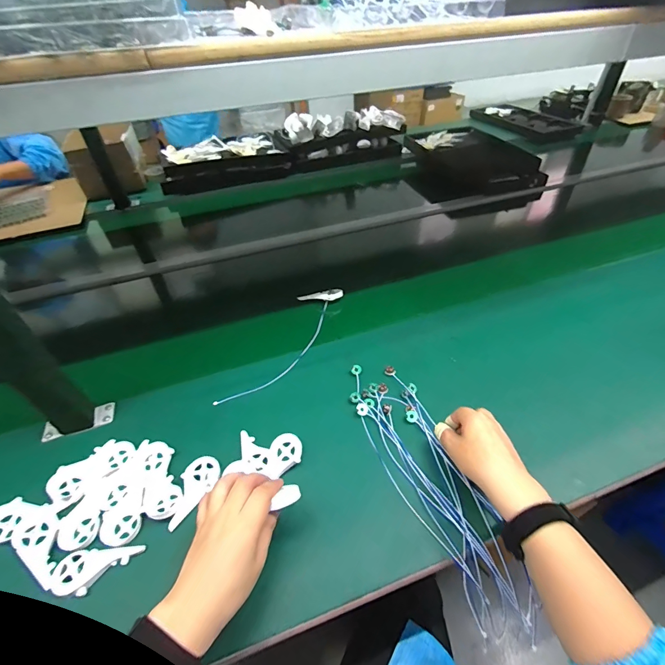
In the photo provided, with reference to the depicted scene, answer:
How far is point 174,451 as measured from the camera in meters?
0.519

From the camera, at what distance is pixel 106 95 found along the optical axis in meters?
0.357

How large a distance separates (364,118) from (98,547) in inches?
57.19

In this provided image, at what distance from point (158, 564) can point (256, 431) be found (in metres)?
0.194

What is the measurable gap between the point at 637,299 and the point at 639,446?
1.159 feet

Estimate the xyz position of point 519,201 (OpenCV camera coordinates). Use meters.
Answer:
(0.617, -0.433, 1.193)

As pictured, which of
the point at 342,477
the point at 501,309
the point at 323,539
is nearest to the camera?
the point at 323,539

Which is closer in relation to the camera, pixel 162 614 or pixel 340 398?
pixel 162 614

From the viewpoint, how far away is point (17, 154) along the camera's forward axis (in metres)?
1.266

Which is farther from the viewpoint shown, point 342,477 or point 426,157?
point 426,157

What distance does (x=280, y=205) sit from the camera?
4.544ft

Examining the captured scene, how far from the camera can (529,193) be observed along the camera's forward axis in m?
1.145

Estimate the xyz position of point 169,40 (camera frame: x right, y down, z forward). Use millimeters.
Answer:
(-154, -275, 340)

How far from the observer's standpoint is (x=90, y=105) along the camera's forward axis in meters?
0.363

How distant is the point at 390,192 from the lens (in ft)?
5.056

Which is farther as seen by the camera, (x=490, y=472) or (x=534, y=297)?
(x=534, y=297)

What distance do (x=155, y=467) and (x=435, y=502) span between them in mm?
382

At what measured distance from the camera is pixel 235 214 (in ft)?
4.495

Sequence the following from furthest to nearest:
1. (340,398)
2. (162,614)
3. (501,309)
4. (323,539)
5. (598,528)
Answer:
(598,528) → (501,309) → (340,398) → (323,539) → (162,614)

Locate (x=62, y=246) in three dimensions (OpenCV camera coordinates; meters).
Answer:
(-1.194, -0.380, 1.596)

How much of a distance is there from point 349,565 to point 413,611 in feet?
0.722

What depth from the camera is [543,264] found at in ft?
2.722

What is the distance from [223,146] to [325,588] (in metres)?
1.369
